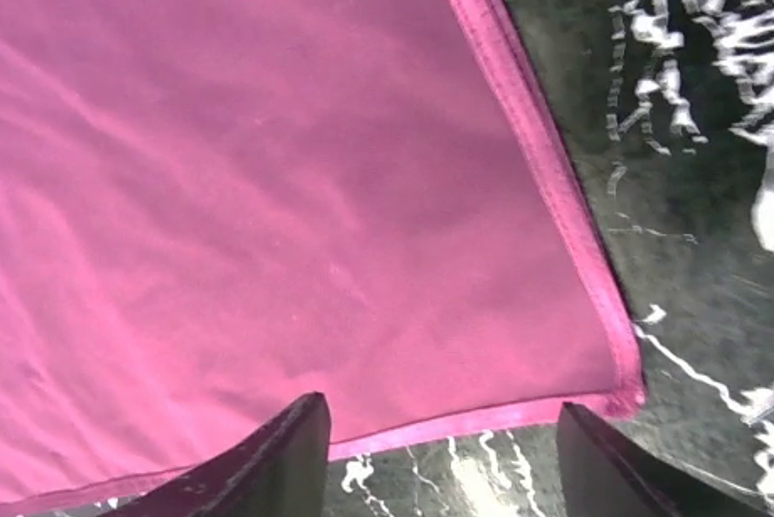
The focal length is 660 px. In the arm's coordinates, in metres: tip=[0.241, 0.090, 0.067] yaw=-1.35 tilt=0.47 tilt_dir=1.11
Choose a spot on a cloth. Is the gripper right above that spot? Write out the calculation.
Cloth: pixel (229, 165)
Where the gripper would land: (513, 286)
Offset right in the image ≈ -0.093 m
Offset up in the image ≈ 0.027 m
Image right, in the arm's axes = (cos(yaw), sin(yaw)) = (cos(-1.35), sin(-1.35)) = (0.219, -0.976)
Image up, in the arm's axes = (-sin(yaw), cos(yaw)) = (0.976, 0.219)
Move = offset right · image right + offset up · image up = -0.093 · (0.219, -0.976) + 0.027 · (0.976, 0.219) = (0.006, 0.097) m
Target = tip + move = (0.241, 0.090) + (0.006, 0.097) = (0.247, 0.187) m
Length of the move = √(0.006² + 0.097²) = 0.097 m
Lined up (within 0.02 m)? 0.097 ≥ 0.02, so no
